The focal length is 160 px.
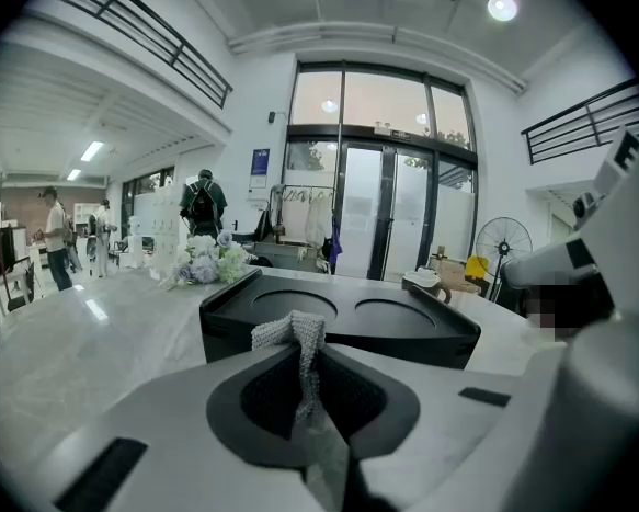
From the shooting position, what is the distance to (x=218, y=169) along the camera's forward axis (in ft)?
7.943

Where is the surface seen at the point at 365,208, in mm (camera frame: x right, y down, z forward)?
(737, -753, 2577)

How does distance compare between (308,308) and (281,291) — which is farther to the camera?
(281,291)

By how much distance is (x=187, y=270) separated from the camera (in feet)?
1.015

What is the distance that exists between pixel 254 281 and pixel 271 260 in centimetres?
202.5

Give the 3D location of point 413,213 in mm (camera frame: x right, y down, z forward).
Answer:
(1529, -697, 2490)

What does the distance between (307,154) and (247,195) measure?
1.224 metres

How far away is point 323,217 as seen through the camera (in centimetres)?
228.1

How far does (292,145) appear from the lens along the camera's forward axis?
8.414 ft

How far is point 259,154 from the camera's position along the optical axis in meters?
2.327

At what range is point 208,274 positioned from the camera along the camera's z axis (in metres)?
0.329

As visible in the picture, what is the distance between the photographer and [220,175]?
2432 mm

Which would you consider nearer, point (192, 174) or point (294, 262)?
point (294, 262)

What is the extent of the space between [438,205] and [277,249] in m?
2.674

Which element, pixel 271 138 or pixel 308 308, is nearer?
pixel 308 308

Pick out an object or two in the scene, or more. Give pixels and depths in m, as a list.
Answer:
- box (342, 323): 0.132 m
- small grey knitted cloth (299, 339): 0.085 m

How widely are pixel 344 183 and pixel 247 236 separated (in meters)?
1.716

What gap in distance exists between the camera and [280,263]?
7.031 feet
